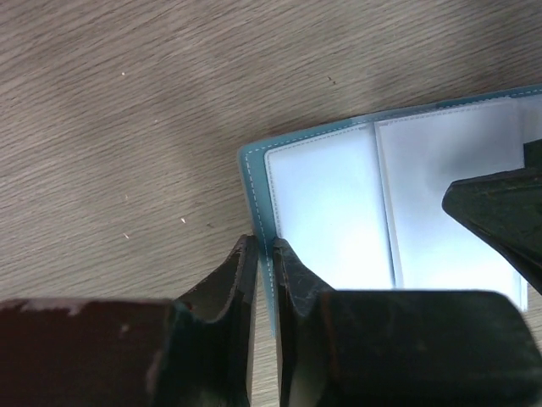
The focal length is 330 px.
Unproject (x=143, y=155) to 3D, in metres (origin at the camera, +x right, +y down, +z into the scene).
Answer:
(-0.066, -0.025, 0.170)

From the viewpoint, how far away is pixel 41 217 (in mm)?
182

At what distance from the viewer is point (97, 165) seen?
0.564 feet

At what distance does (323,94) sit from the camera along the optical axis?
0.516ft

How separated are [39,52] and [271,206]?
131mm

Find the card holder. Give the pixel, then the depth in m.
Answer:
[326,199], 0.164 m

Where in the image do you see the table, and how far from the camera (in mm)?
(127, 119), 164 mm

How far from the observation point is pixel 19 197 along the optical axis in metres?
0.179

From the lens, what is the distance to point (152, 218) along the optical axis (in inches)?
7.12

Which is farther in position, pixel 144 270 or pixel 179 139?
pixel 144 270

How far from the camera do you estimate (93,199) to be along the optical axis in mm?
178

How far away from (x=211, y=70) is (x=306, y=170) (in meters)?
0.065

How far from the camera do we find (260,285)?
191mm

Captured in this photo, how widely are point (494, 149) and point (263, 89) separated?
11.1cm

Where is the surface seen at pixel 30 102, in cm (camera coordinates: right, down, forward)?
(-11.9, -5.1, 16.2)

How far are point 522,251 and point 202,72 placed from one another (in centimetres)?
14.8

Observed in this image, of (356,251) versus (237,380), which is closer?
(237,380)

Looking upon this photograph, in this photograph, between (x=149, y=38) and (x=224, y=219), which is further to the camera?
(x=224, y=219)

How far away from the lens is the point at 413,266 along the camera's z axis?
173mm
